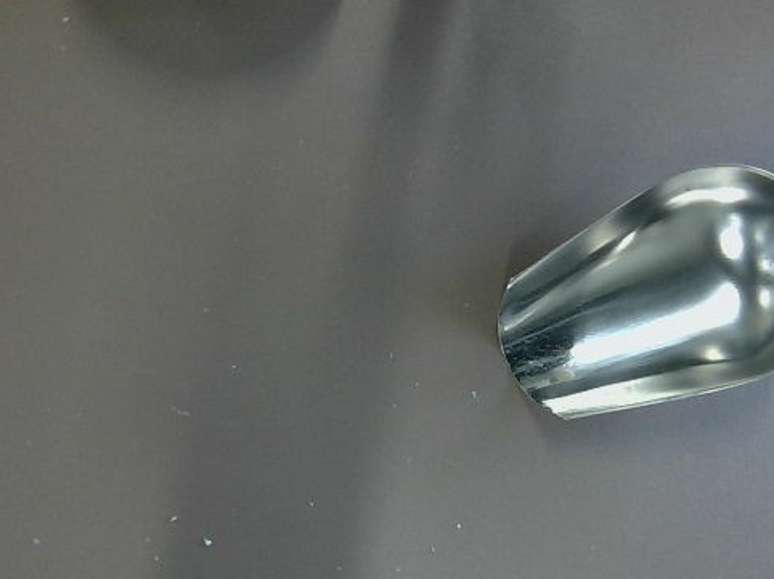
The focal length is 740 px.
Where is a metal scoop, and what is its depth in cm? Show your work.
Location: (672, 294)
Endpoints: (721, 166), (762, 375)
Size in pixels = √((762 − 721)² + (375 − 166)²) = 213 px
Real size ≈ 9.3 cm
Distance from the camera = focal length × real size ÷ size in pixels = 740 × 9.3 ÷ 213 = 32.3 cm
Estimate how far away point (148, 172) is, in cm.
35.7
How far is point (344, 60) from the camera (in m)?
0.362
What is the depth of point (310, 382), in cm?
35.3
